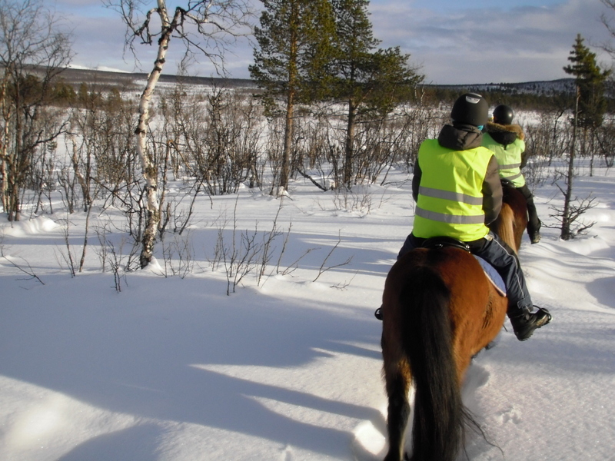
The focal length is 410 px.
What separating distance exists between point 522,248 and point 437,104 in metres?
13.9

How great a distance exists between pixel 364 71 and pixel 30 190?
13641mm

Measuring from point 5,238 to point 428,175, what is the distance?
737cm

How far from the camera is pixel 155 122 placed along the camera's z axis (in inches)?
1404

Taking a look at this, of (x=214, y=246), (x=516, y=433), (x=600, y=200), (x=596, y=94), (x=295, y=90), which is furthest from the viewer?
(x=596, y=94)

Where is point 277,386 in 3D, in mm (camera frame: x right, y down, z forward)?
(-195, 1024, 2693)

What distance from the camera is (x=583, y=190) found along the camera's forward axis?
12.4 meters

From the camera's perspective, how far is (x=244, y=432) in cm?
224

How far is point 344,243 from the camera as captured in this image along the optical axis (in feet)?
20.3

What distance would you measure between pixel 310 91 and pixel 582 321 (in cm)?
1303

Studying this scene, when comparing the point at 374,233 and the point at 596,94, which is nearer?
the point at 374,233

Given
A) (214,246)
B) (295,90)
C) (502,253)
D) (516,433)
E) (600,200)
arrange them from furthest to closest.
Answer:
(295,90) → (600,200) → (214,246) → (502,253) → (516,433)

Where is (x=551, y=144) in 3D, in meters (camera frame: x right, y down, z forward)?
(14.19, -5.03, 23.81)

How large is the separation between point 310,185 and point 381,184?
9.88 feet

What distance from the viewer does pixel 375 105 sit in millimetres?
17344

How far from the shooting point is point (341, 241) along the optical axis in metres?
6.24

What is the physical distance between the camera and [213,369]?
9.50 feet

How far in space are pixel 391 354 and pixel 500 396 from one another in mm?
987

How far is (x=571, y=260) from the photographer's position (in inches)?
222

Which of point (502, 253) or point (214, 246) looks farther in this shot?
point (214, 246)

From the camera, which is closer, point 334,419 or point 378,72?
point 334,419

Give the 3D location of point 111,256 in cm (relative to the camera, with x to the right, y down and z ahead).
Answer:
(-269, 35, 561)

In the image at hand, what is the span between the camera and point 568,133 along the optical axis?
76.0 feet
